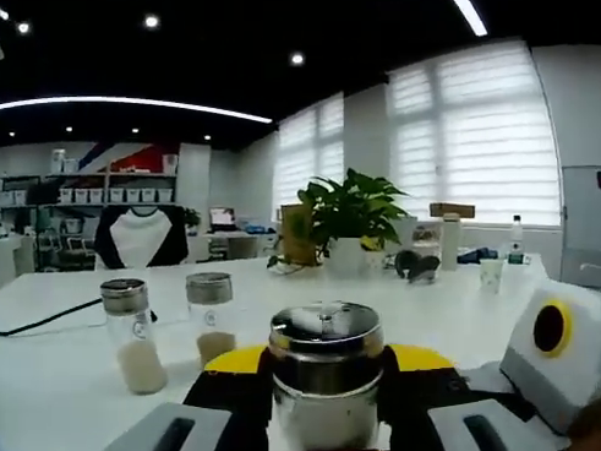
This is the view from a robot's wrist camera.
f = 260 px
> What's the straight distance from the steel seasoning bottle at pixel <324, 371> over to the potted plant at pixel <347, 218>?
Close to 76.9 cm.
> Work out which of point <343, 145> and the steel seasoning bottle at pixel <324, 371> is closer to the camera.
It's the steel seasoning bottle at pixel <324, 371>.
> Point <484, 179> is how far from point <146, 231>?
Around 241.5 cm.
